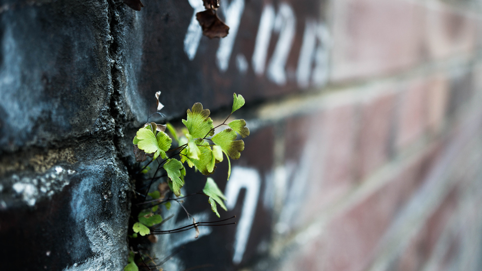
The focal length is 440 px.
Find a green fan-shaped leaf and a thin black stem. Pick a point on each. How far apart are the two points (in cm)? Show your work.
Green fan-shaped leaf: pixel (214, 195), depth ≈ 22.5 cm
Thin black stem: pixel (197, 223), depth ≈ 21.7 cm
Gap across the image ≈ 1.5 cm
Depth gap = 22.5 - 21.7 = 0.8 cm
Distance = √(gap across the image² + depth gap²) = √(1.5² + 0.8²) = 1.7 cm
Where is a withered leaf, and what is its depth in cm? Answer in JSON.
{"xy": [212, 24], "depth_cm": 24.1}
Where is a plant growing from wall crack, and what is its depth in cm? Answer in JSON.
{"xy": [174, 169], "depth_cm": 20.3}
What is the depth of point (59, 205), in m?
0.20
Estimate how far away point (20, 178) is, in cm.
18.5
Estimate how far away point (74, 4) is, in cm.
19.4
